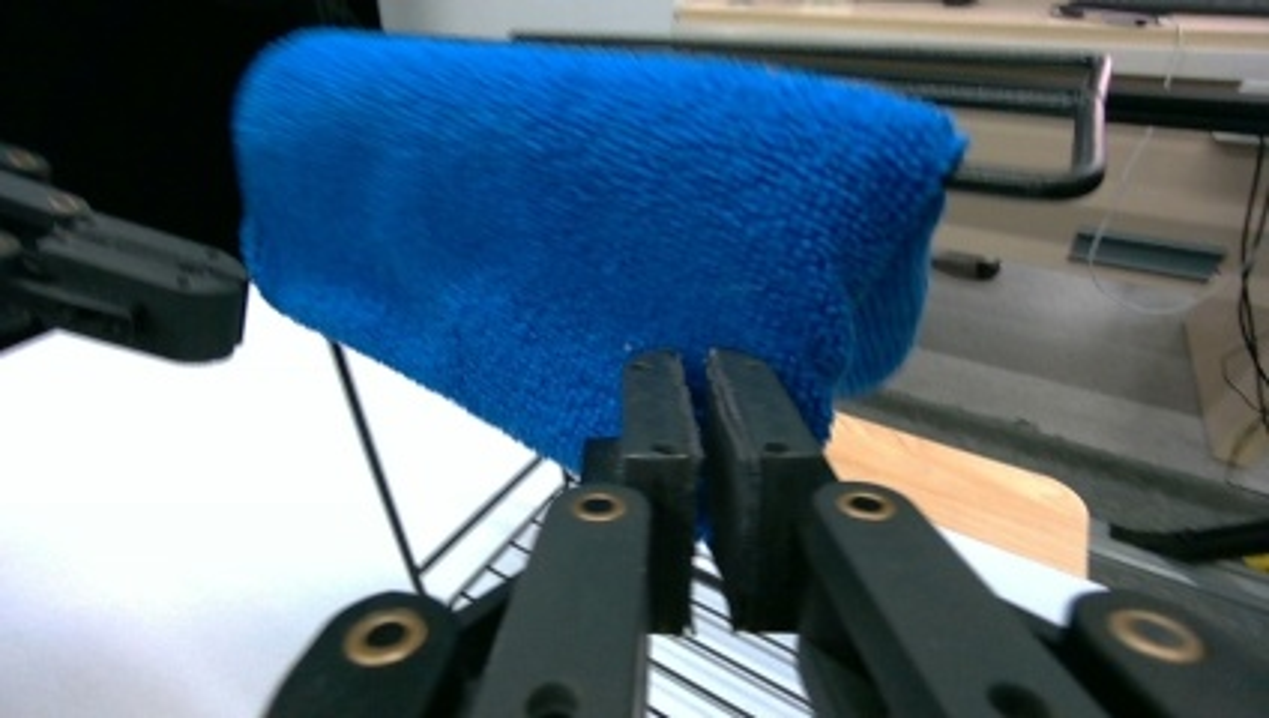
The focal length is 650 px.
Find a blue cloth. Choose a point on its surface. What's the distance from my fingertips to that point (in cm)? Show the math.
Where the fingertips would meet: at (684, 396), depth ≈ 11.2 cm
Blue cloth: at (540, 210), depth ≈ 13.0 cm
Forward = object depth - fingertip depth = 13.0 - 11.2 = 1.8 cm
Right of the fingertips ≈ -2.7 cm
Down from the fingertips ≈ -3.6 cm
Distance = sqrt(forward^2 + right^2 + down^2) = sqrt(1.8^2 + (-2.7)^2 + (-3.6)^2) = 4.8 cm
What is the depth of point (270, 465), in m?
0.435
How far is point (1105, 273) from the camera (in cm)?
118.4
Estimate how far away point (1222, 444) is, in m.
1.242
